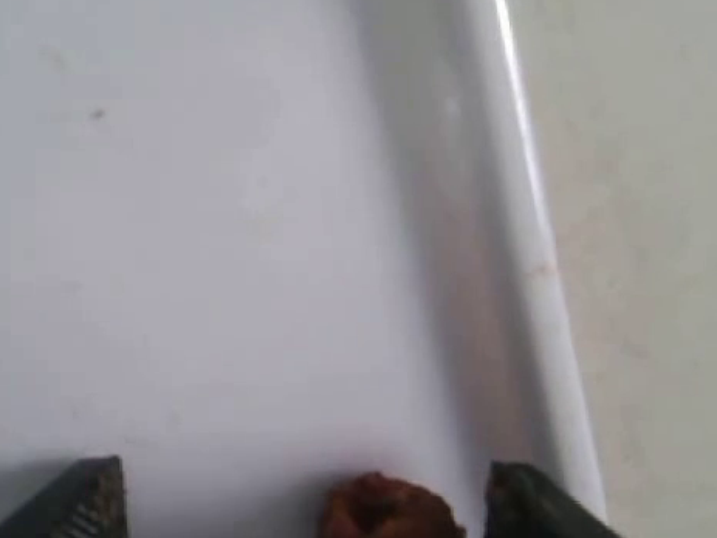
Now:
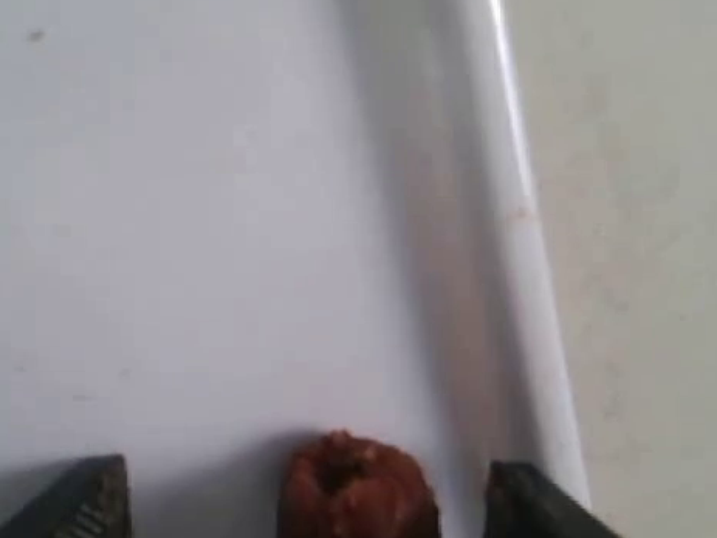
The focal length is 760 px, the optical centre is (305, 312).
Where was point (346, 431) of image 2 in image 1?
[378, 473]
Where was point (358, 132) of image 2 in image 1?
[387, 194]
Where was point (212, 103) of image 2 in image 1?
[254, 170]
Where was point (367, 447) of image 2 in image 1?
[400, 488]
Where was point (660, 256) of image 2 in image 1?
[674, 305]
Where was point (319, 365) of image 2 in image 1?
[352, 409]
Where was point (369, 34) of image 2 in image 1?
[397, 107]
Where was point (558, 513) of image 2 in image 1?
on the gripper
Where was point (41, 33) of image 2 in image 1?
[100, 111]
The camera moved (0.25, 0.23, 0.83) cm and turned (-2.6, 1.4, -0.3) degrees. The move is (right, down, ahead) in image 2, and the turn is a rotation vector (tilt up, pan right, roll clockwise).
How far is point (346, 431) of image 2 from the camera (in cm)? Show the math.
In image 1: (378, 473)
Lens distortion: small
Corrected for the turn = (378, 473) rotated by (2.6, -1.4, 0.3) degrees = (358, 437)
Parallax in x = 358 − 346 = 12 px
Pixels from centre = 358 − 305 = 53 px
Depth = (focal length × move right − pixels from centre × move ahead) ÷ parallax = (760 × 0.25 − 53 × 0.83) ÷ 12 = (190 − 43.99) ÷ 12 = 146.01 ÷ 12 = 12.2 cm
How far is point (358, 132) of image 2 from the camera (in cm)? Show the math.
In image 1: (387, 194)
Lens distortion: small
Corrected for the turn = (387, 194) rotated by (2.6, -1.4, 0.3) degrees = (370, 159)
Parallax in y = 159 − 132 = 27 px
Pixels from centre = 159 − 312 = -153 px
Depth = (focal length × move down − pixels from centre × move ahead) ÷ parallax = (760 × 0.23 − (-153) × 0.83) ÷ 27 = (174.8 − (-126.99)) ÷ 27 = 301.79 ÷ 27 = 11.2 cm
